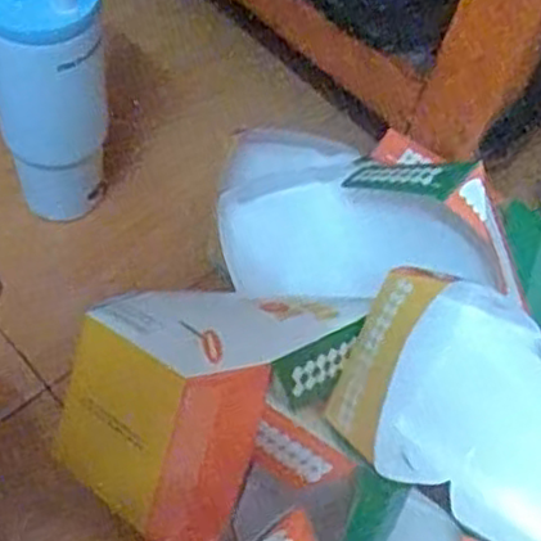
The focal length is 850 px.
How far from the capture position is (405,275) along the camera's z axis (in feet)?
1.518

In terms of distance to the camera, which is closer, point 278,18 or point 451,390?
point 451,390

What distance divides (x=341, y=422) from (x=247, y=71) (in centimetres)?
52.2

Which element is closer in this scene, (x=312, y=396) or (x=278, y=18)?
(x=312, y=396)

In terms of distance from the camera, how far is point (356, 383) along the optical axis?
465 mm

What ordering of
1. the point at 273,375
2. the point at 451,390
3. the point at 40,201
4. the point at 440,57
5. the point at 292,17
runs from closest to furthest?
the point at 273,375 < the point at 451,390 < the point at 440,57 < the point at 40,201 < the point at 292,17

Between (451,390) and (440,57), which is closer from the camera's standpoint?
(451,390)

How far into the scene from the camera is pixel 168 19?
2.822ft

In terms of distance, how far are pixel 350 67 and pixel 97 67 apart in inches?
14.69

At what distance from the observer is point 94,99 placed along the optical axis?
638 mm

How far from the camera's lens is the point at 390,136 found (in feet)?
2.255

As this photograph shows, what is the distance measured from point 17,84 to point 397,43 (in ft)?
1.498

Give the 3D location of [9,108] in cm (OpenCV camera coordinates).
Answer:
(-18.9, -11.7, 61.1)

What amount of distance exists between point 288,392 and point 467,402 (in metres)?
0.183

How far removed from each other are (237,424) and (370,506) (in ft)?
0.362

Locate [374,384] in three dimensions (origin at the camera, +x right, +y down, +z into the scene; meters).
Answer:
(0.055, 0.062, 0.461)

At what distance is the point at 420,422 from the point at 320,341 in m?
0.143

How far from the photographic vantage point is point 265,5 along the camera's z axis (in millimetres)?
865

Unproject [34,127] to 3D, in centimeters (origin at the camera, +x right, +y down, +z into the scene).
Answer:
(-17.7, -10.6, 63.2)

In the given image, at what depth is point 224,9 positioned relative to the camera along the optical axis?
33.99 inches

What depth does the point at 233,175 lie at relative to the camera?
25.40 inches

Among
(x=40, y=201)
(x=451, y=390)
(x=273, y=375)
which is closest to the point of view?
(x=273, y=375)

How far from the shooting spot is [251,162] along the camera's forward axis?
2.138ft
